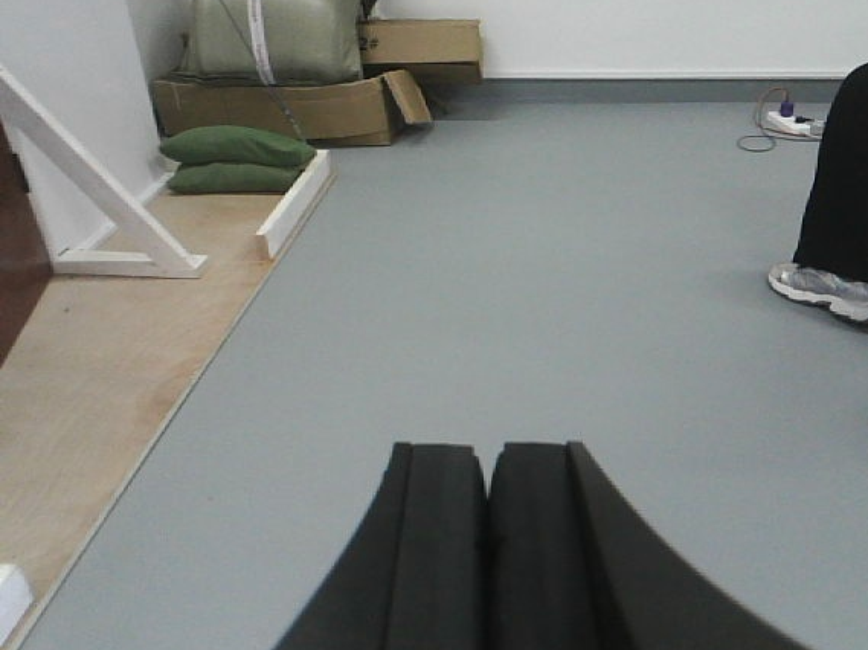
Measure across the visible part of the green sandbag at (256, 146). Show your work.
Actual span ≈ 47.7 cm
Edge pixels: (162, 143), (313, 148)
Span in the image = sqrt((313 - 162)^2 + (148 - 143)^2) = 151 px
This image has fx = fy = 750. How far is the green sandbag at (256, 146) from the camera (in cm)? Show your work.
Depth = focal length * actual span / span in the image = 750 * 47.7 / 151 = 236.9 cm
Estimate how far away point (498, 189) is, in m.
2.529
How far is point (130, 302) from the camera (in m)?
1.909
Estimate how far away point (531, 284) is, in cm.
198.1
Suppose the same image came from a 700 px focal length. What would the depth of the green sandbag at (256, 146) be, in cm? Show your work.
Depth = focal length * actual span / span in the image = 700 * 47.7 / 151 = 221.1 cm
